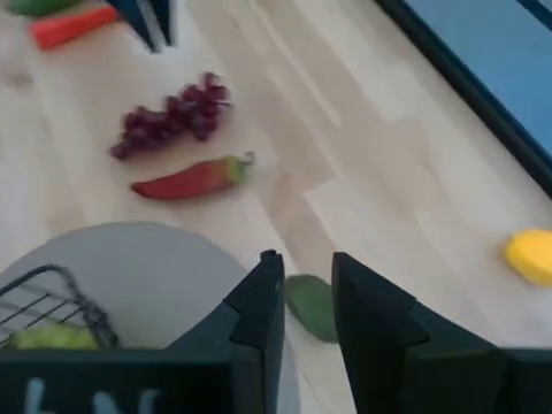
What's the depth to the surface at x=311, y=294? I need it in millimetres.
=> 350 millimetres
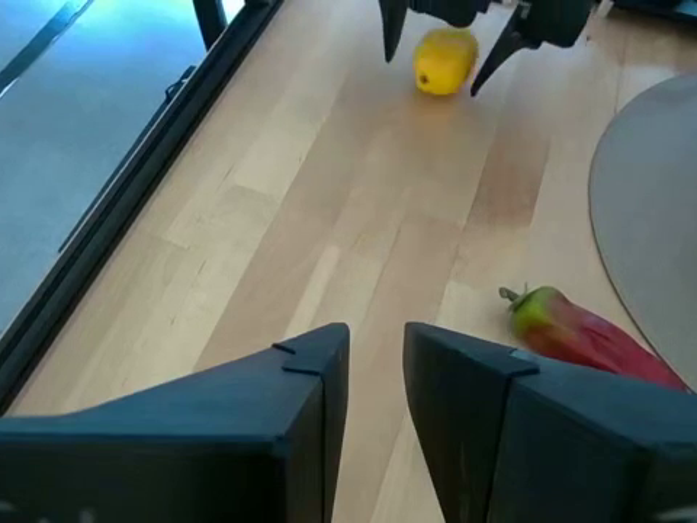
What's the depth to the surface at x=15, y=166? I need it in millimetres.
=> 1472 millimetres
